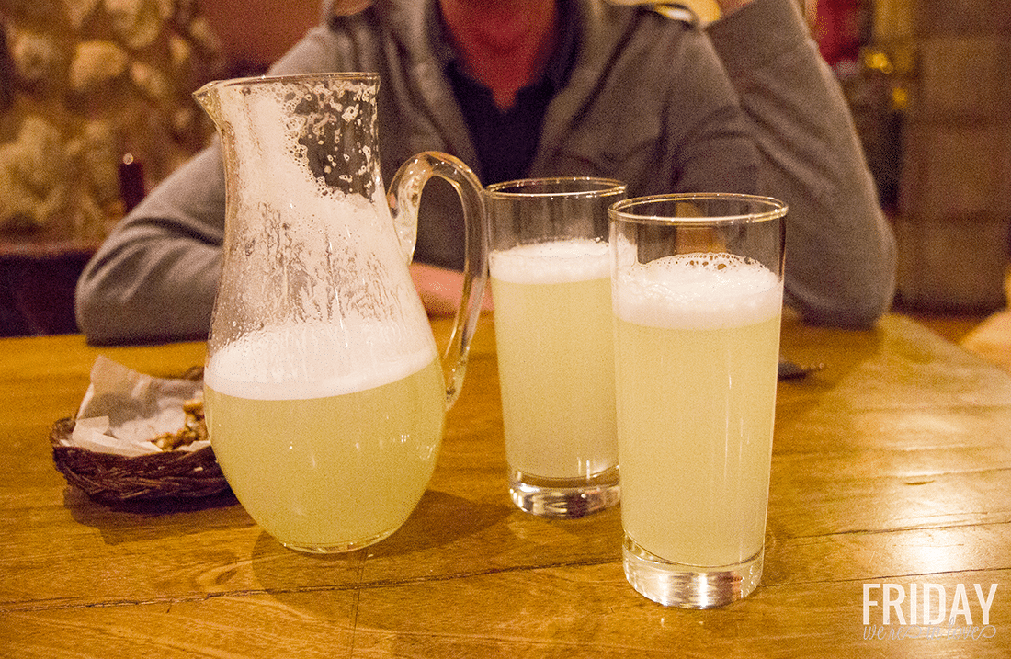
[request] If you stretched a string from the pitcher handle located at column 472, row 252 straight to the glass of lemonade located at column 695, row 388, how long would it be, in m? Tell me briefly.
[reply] I get 0.140 metres.
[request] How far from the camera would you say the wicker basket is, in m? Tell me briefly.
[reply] About 0.507 metres from the camera.
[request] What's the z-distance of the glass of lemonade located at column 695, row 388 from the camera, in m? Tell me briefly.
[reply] Close to 0.416 metres.
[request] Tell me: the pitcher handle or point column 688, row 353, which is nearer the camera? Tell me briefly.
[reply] Point column 688, row 353.
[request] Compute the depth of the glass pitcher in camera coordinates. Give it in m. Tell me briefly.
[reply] 0.449 metres or so.
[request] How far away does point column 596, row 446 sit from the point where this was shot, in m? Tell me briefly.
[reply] Roughly 0.507 metres from the viewpoint.
